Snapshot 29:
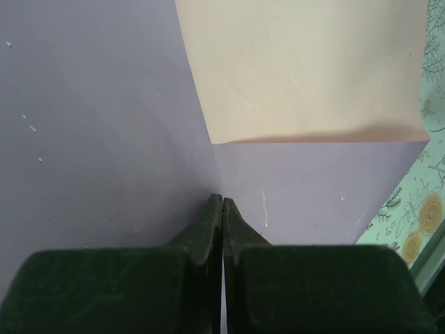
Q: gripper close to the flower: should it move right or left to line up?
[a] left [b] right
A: b
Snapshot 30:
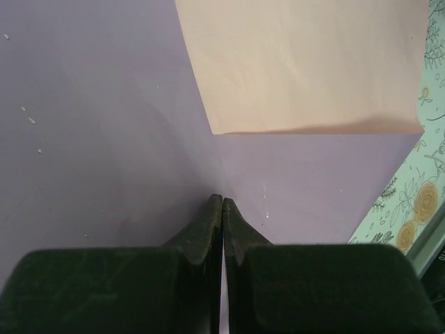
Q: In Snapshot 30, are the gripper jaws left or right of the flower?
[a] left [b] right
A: a
